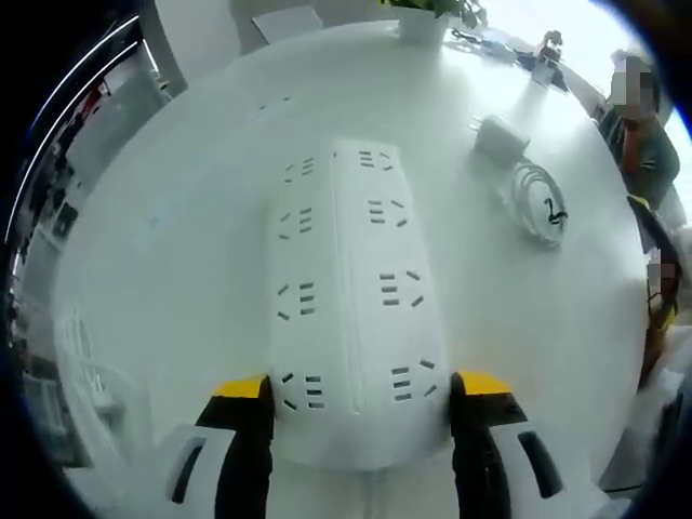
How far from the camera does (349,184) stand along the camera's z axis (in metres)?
0.12

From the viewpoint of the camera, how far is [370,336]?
0.09m

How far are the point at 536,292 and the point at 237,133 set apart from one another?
13.57 inches

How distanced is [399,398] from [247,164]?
225 mm

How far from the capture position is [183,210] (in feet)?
0.57

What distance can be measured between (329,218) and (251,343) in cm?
9.0

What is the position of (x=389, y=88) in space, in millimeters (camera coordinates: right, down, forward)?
(46, -252, 237)

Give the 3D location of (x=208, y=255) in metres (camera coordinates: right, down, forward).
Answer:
(-0.116, -0.013, 0.153)

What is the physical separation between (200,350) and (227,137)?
0.24 meters

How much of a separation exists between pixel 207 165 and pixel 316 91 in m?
0.18

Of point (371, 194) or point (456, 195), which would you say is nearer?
point (371, 194)

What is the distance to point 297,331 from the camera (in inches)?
3.85

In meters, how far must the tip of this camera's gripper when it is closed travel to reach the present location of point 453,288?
0.08

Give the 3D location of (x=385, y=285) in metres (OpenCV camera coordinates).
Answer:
(0.013, 0.006, 0.099)

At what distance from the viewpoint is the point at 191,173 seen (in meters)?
0.20

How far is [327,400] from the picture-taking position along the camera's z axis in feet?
0.27

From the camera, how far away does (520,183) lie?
15.9 centimetres

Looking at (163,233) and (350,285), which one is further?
(163,233)

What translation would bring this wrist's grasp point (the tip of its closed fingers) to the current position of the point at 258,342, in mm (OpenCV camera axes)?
(-58, -7, 4)

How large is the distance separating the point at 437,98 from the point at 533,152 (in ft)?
0.47

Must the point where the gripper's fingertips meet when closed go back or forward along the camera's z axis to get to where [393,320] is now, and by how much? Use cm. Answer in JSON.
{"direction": "back", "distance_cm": 3.0}

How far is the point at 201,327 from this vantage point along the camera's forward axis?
0.13 metres

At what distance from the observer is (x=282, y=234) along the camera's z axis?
118 mm

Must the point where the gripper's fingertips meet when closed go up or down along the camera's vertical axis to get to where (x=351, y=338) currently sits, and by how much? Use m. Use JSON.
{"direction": "up", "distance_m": 0.023}

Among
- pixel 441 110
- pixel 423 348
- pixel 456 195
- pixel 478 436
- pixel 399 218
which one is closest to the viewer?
pixel 478 436

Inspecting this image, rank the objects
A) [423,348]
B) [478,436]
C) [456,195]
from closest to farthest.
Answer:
1. [478,436]
2. [423,348]
3. [456,195]
